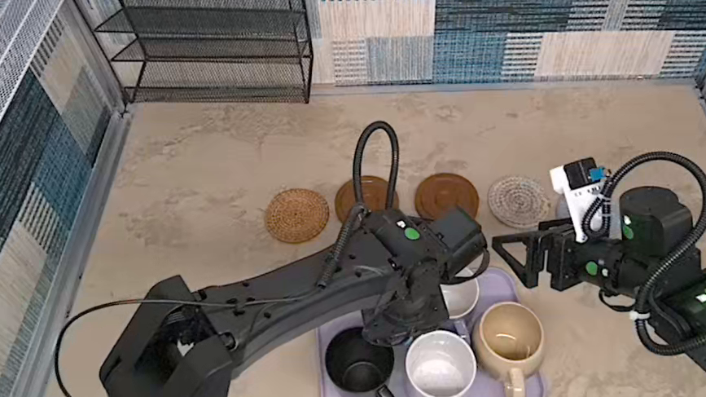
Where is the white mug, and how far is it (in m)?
(440, 366), 0.866 m
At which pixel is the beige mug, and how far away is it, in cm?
(509, 336), 89.3 cm
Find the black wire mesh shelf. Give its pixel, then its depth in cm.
(177, 6), 111.1 cm
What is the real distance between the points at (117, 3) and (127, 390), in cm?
78.8
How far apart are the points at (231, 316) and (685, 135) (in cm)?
95.6
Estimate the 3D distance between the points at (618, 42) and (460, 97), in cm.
32.2
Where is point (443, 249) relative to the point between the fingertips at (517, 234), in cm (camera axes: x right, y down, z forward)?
-10.8, -0.4, -14.7
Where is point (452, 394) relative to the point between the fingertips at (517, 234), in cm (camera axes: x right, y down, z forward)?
-8.8, 19.4, -3.5
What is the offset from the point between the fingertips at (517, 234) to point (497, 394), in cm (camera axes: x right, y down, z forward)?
-2.0, 22.2, 3.6
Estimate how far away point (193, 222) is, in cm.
104.9
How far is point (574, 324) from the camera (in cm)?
92.3
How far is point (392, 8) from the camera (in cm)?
112.8
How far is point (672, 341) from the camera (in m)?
0.591
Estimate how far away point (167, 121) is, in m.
1.203
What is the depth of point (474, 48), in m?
1.207
